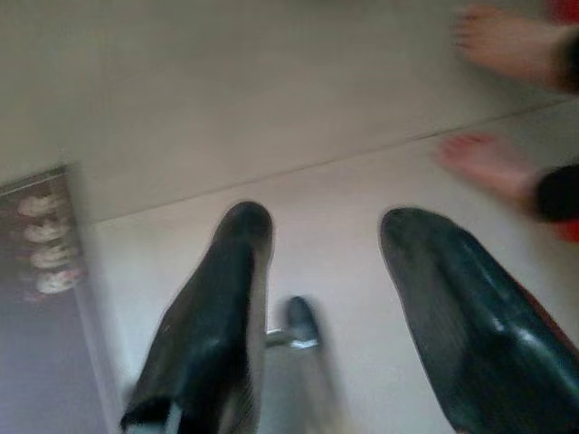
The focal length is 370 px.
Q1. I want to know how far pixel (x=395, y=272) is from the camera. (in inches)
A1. 3.5

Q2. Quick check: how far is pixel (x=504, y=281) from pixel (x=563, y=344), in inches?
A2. 0.5

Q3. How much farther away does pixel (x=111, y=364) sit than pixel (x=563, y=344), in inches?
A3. 23.7

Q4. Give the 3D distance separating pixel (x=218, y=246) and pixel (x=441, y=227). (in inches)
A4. 1.8

